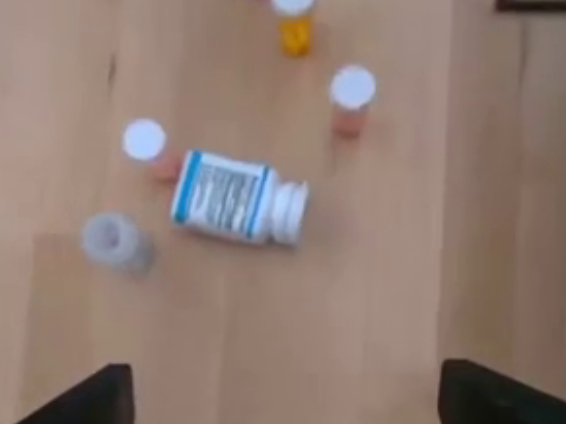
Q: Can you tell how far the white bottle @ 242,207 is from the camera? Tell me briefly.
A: The z-distance from the camera to the white bottle @ 242,207 is 39.5 cm.
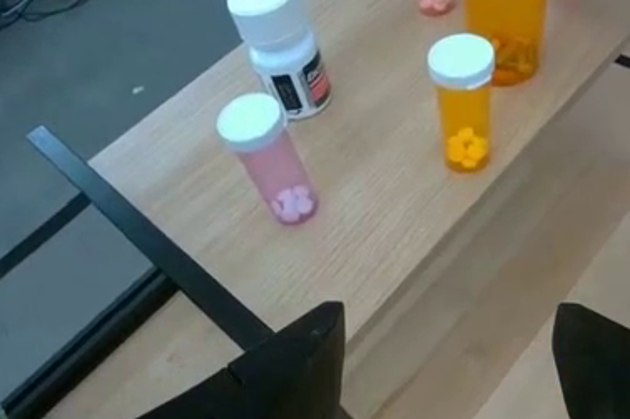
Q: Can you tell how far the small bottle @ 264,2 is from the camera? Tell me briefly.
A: The z-distance from the camera to the small bottle @ 264,2 is 24.6 cm.
